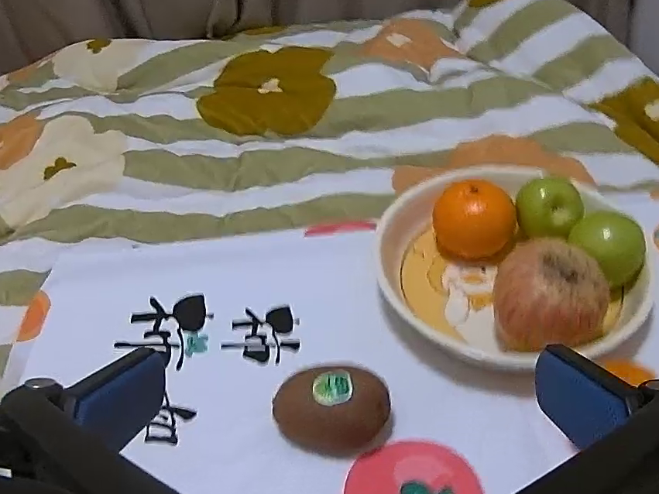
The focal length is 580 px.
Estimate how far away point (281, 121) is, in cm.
97.4
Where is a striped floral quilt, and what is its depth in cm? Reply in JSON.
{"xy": [204, 118], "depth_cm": 100.5}
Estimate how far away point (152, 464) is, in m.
0.308
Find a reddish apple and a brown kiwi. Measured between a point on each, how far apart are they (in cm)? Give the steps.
Reddish apple: pixel (550, 293), depth ≈ 30.7 cm
Brown kiwi: pixel (331, 409), depth ≈ 29.6 cm
Gap across the image ≈ 13.5 cm
Depth gap = 30.7 - 29.6 = 1.1 cm
Straight-line distance = √(gap across the image² + depth gap²) = √(13.5² + 1.1²) = 13.5 cm
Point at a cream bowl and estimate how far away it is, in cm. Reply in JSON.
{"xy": [397, 296], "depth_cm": 37.4}
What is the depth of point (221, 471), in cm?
30.4
